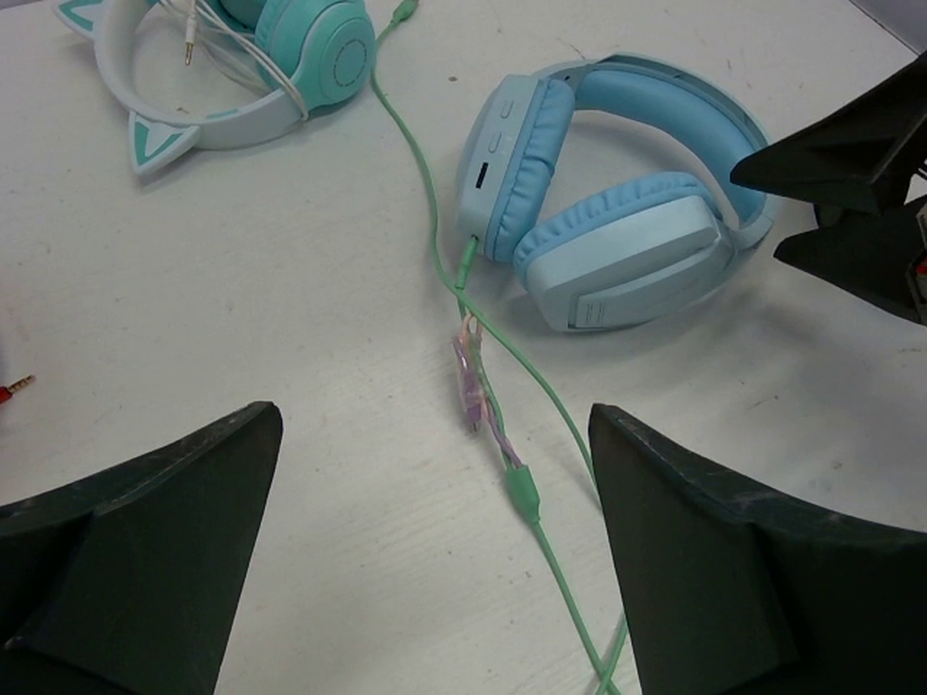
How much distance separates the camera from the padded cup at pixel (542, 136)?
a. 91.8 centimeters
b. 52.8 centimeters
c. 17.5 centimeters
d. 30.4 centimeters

d.

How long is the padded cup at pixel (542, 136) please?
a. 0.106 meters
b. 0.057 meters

a.

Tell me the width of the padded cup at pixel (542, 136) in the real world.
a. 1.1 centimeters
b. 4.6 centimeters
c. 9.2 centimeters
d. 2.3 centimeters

d.

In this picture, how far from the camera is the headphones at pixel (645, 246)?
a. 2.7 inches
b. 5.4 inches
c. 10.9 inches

c.

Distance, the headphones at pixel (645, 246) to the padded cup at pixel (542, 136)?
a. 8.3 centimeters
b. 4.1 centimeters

a.

